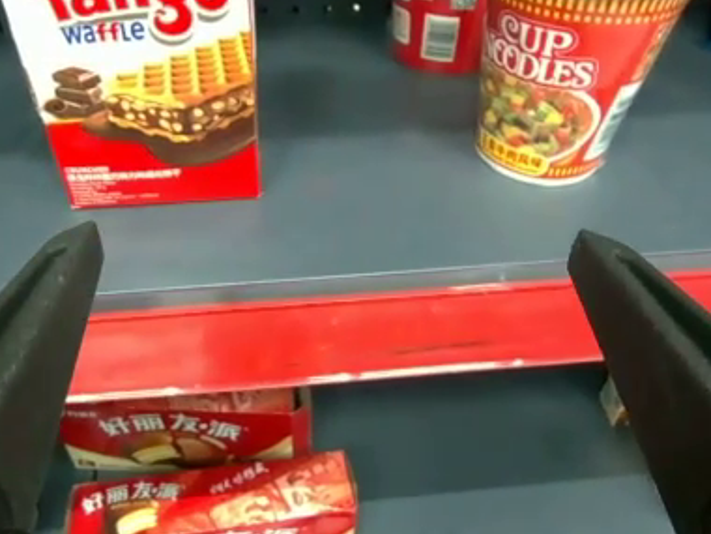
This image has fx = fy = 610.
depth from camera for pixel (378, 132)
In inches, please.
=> 14.4
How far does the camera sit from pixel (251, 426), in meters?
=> 0.584
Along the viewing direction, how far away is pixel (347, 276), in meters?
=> 0.271
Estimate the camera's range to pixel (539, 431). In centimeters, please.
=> 72.2
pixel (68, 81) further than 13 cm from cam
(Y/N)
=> Y
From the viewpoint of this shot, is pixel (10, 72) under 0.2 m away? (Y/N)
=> N
